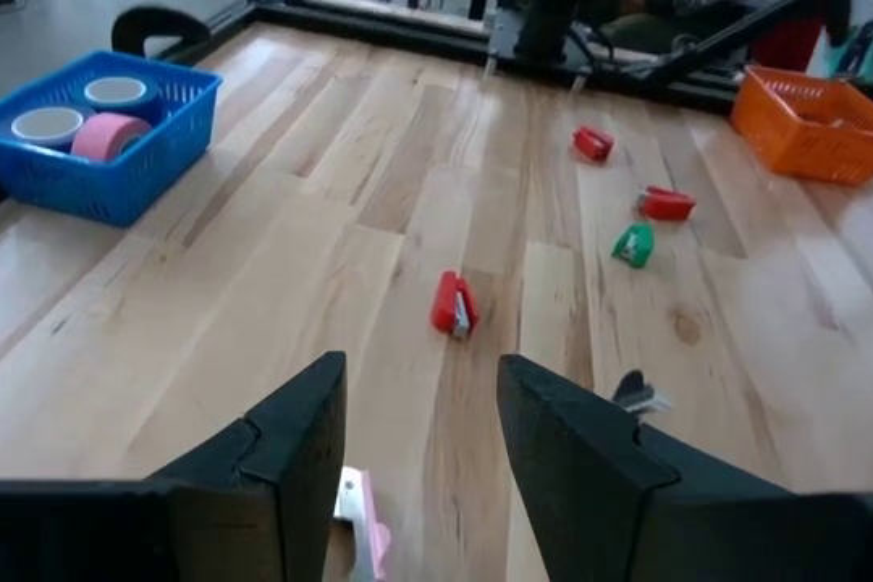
the pink stapler @ (364, 529) left/right of gripper:
left
the pink stapler @ (364, 529) distance to camera:
0.22 m
Up/down to aim the gripper at the pink stapler @ (364, 529) (camera frame):
down
